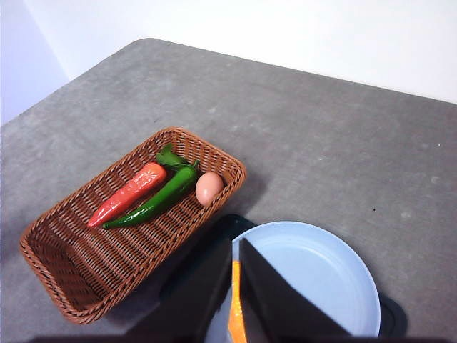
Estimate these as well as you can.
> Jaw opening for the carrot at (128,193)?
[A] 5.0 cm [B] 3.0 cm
[B] 3.0 cm
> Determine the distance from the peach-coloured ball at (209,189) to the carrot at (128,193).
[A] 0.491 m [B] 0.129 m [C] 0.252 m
[B] 0.129 m
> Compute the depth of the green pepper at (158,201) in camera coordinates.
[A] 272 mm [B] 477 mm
[B] 477 mm
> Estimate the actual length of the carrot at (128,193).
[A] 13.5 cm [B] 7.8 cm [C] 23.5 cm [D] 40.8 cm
[A] 13.5 cm
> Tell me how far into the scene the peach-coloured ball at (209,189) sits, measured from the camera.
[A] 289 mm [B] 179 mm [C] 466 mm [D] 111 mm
[C] 466 mm
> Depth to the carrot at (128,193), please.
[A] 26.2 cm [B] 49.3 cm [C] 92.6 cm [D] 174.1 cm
[B] 49.3 cm
